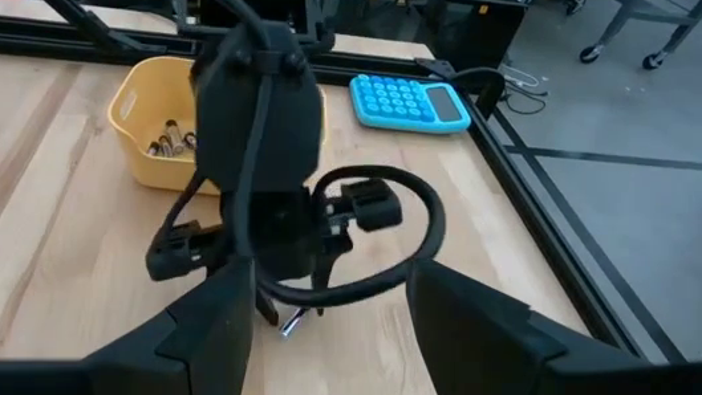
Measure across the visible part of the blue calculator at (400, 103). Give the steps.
Actual size ≈ 16.6 cm
Edges: (352, 99), (468, 111)
Size in pixels = √((468 − 352)² + (111 − 99)²) = 117 px
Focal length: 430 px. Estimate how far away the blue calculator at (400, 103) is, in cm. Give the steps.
Depth = focal length × actual size ÷ size in pixels = 430 × 16.6 ÷ 117 = 61.0 cm
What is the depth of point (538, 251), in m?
0.46
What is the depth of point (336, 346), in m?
0.35
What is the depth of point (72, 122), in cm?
50.6
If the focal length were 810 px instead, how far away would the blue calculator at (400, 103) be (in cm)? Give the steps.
Depth = focal length × actual size ÷ size in pixels = 810 × 16.6 ÷ 117 = 114.9 cm
